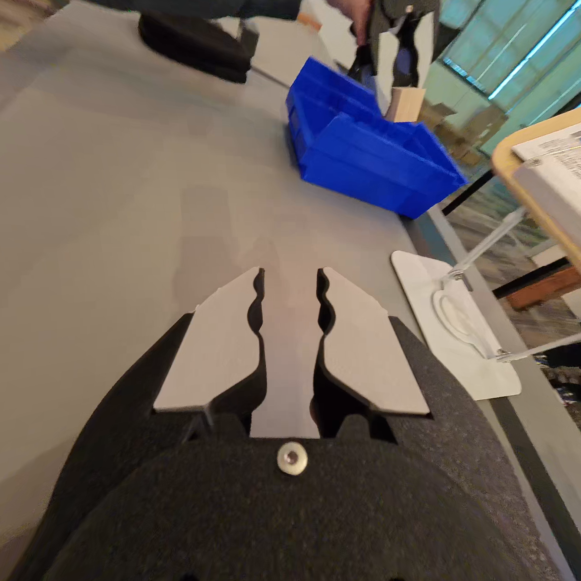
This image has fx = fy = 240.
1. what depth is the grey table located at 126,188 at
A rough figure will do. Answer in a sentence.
The camera is 0.24 m from the grey table located at 126,188.
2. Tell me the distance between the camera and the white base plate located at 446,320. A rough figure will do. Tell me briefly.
0.34 m.
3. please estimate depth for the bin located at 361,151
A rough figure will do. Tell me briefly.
I'd estimate 0.35 m.
